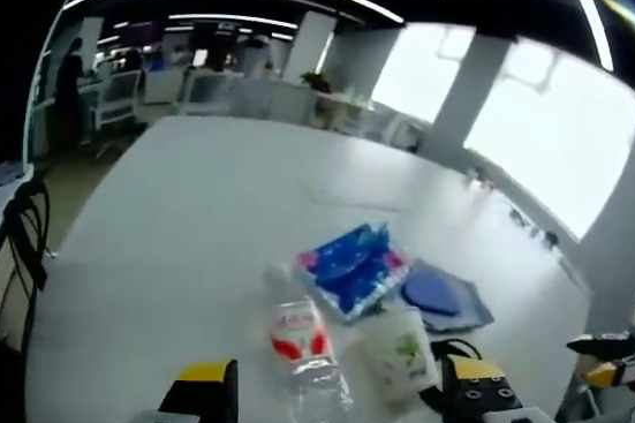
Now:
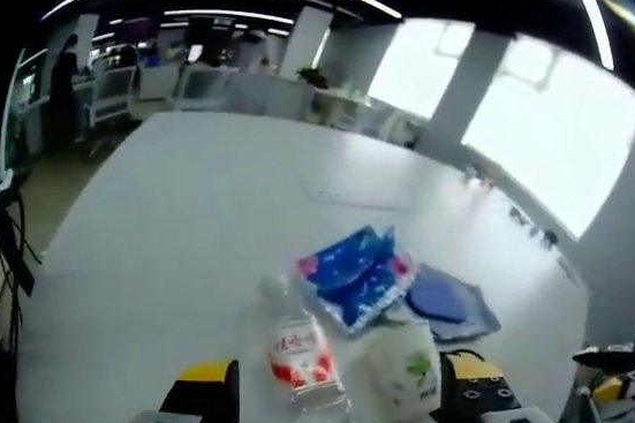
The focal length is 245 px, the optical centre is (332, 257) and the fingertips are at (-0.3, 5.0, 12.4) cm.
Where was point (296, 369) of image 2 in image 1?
[295, 343]
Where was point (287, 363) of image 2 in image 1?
[287, 338]
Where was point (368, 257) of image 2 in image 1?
[364, 251]
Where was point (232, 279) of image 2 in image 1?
[237, 270]
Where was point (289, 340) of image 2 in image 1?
[288, 318]
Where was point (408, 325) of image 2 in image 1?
[399, 312]
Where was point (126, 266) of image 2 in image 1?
[136, 260]
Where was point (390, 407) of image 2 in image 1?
[383, 388]
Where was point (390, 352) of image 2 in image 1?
[383, 337]
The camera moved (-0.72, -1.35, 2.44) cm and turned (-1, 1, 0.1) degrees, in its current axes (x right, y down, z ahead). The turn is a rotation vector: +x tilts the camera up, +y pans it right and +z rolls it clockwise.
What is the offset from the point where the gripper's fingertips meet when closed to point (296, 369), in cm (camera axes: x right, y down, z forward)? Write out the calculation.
Same point in image 1: (295, 343)
Lens distortion: too large to triangulate
Depth ≈ 15.5 cm
Right of the camera ≈ -2.4 cm
Down from the camera ≈ 7.7 cm
From the fingertips = (right, down, depth) - fingertips = (-2.4, 7.7, 15.5) - (-0.3, 5.0, 12.4) = (-2.1, 2.7, 3.1) cm
Between the fingers? no
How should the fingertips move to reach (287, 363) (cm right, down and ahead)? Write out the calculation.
Same point in image 1: (287, 338)
Lens distortion: too large to triangulate
Depth ≈ 15.7 cm
Right of the camera ≈ -3.1 cm
Down from the camera ≈ 7.3 cm
From the fingertips = (right, down, depth) - fingertips = (-3.1, 7.3, 15.7) - (-0.3, 5.0, 12.4) = (-2.8, 2.3, 3.3) cm
Between the fingers? no
